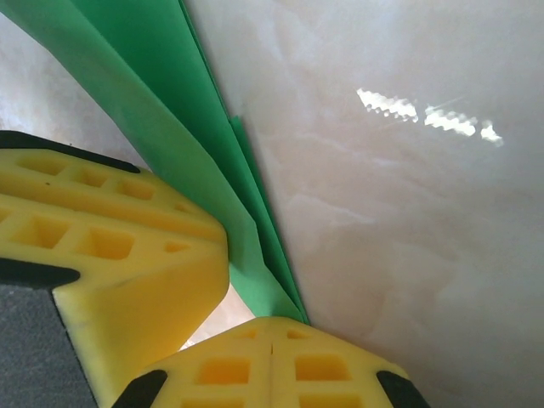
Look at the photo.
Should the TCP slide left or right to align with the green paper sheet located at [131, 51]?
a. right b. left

b

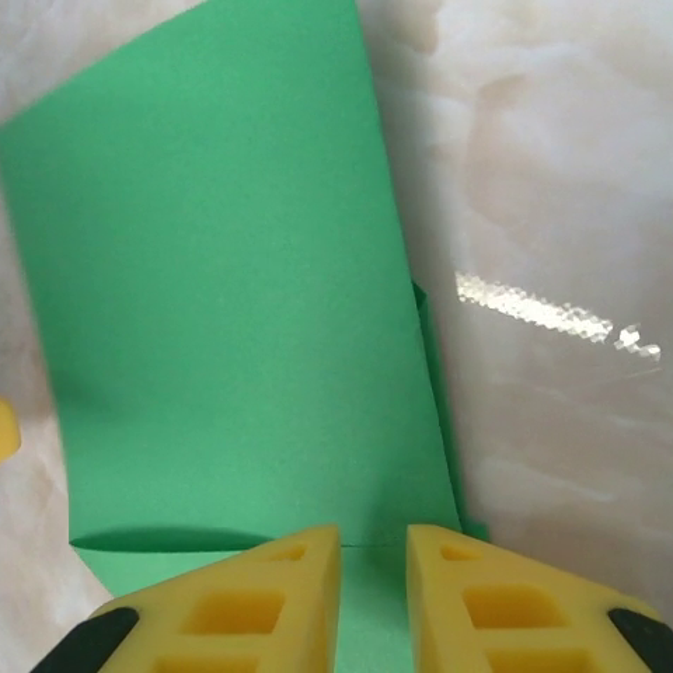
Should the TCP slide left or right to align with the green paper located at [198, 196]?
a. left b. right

a

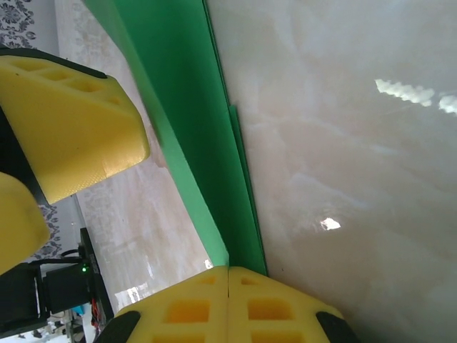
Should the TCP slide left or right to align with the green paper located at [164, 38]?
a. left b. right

a

